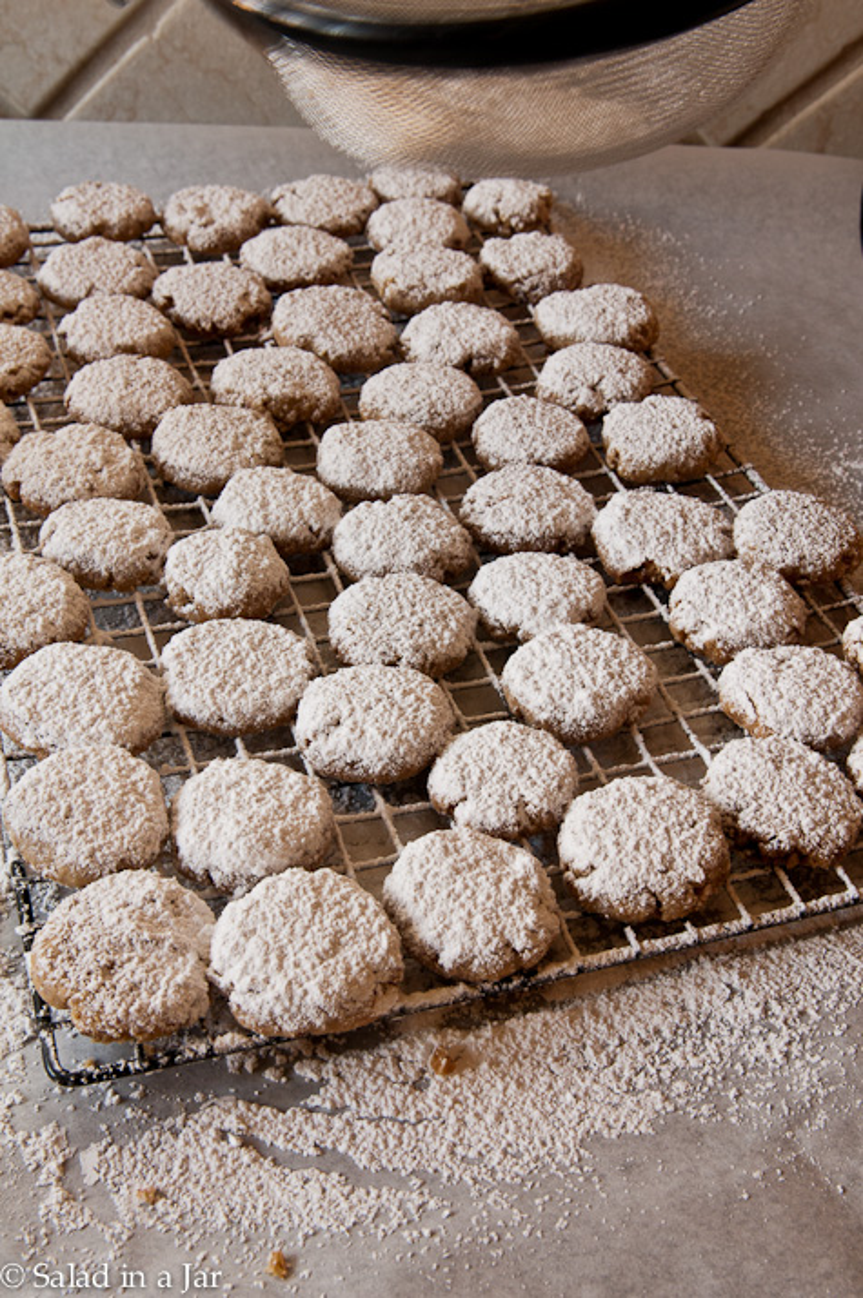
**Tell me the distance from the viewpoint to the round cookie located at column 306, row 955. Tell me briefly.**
It's about 0.453 m away.

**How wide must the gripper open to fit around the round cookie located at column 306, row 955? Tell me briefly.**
It's about 0.044 m across.

